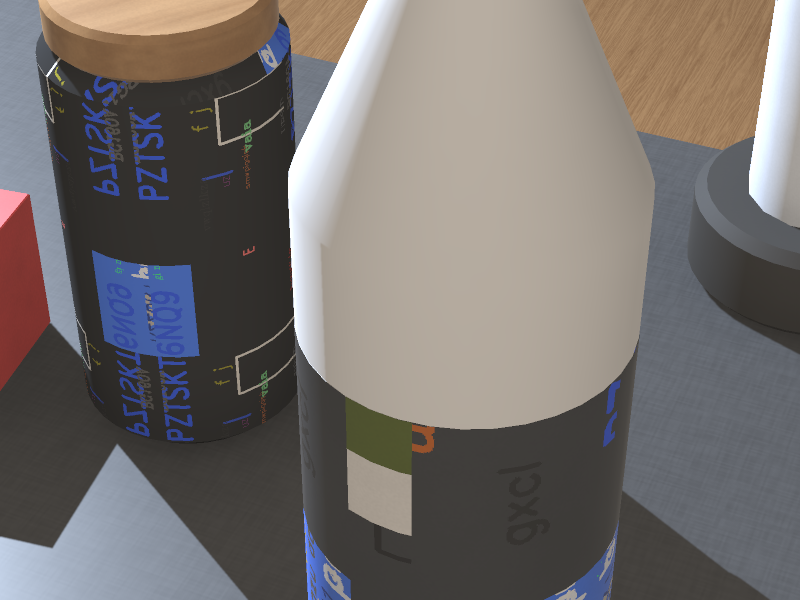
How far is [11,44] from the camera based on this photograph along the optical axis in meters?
0.768

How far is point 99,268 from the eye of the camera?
515 millimetres

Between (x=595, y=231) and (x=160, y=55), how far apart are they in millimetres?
182

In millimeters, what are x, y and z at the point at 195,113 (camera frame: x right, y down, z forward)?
(-58, -53, 475)

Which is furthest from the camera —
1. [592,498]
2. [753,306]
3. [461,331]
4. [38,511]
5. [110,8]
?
[753,306]

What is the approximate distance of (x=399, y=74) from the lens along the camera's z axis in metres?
0.315

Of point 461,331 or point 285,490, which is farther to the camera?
point 285,490

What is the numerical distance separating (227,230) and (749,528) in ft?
0.613

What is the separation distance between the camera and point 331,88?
1.099 ft

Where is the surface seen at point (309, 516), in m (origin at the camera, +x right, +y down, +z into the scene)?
(-0.021, 0.051, 0.394)

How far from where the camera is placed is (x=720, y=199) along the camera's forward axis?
1.996 feet

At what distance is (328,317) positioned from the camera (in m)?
0.342

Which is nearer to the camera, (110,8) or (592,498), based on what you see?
(592,498)

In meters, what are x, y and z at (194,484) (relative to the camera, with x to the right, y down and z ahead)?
(-0.066, 0.059, 0.543)

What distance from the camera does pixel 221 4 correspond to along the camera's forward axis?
0.477 m

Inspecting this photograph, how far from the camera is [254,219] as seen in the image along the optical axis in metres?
0.508

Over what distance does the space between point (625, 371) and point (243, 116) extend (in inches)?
6.72

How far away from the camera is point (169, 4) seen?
1.565 ft

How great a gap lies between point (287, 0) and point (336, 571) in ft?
6.532

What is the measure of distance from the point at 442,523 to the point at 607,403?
4.3 cm

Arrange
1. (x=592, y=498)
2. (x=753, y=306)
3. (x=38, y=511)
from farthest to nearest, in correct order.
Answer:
(x=753, y=306), (x=38, y=511), (x=592, y=498)

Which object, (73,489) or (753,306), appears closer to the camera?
(73,489)

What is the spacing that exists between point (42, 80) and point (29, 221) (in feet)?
0.319
